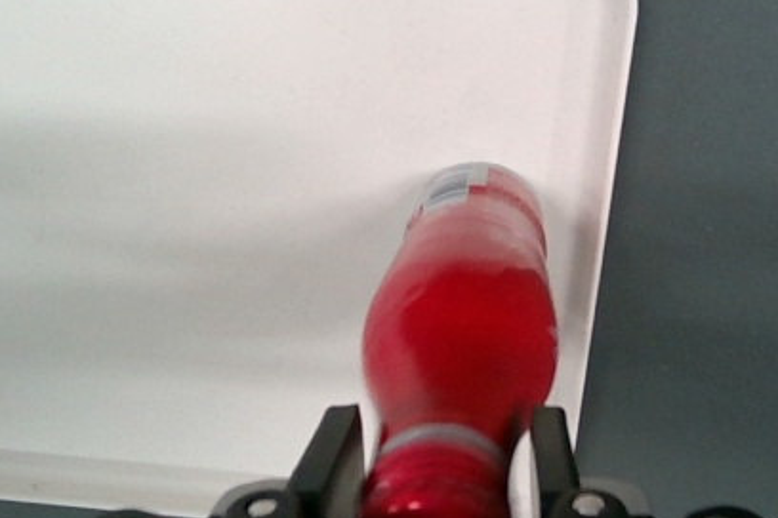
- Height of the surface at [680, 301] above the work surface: 0 mm
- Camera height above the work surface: 290 mm
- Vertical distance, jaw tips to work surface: 154 mm
